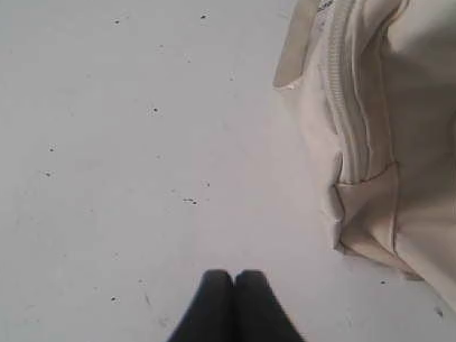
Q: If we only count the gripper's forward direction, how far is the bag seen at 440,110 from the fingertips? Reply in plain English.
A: Along the gripper's pointing direction, the bag seen at 440,110 lies ahead of the fingertips by 10.6 cm.
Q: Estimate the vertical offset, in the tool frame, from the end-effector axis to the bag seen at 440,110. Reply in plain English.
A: Viewed through the wrist-mounted camera, the bag seen at 440,110 is displaced vertically from the gripper's boresight by 1.6 cm up.
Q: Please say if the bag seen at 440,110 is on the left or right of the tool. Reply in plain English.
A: Compared with the jaws, the bag seen at 440,110 is off to the right.
